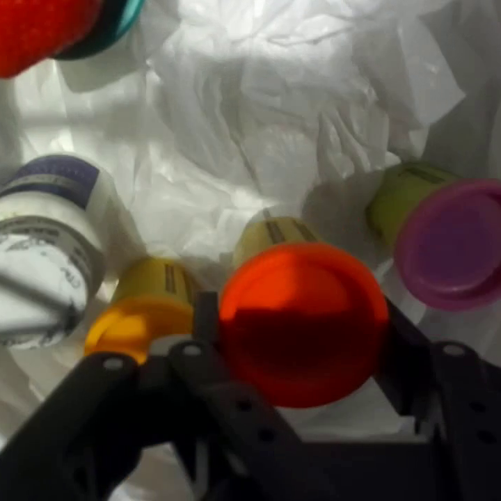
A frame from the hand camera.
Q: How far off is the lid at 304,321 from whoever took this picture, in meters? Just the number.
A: 0.146
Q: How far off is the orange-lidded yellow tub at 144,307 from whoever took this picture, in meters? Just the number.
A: 0.191
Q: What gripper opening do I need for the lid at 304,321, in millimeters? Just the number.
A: 48
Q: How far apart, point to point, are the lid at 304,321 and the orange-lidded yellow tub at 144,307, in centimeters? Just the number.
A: 6.8
